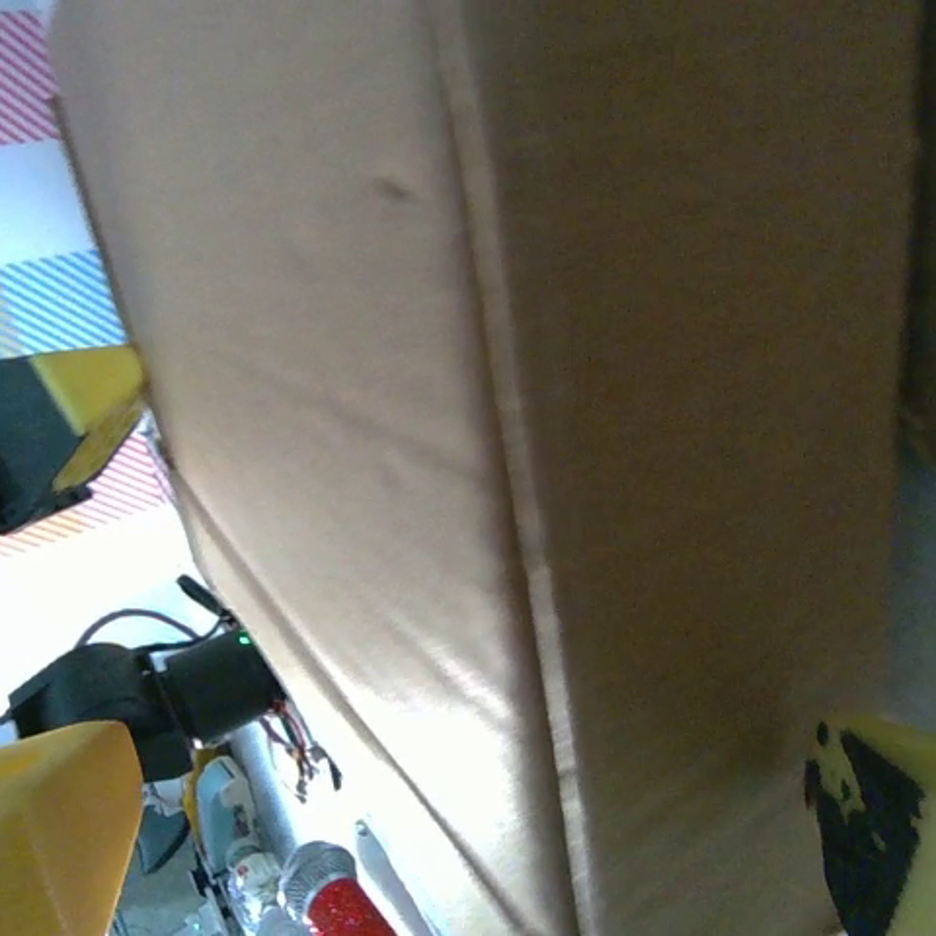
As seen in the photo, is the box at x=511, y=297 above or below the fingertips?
Above

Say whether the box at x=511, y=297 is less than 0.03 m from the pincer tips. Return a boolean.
False

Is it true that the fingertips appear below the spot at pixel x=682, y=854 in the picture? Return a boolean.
False

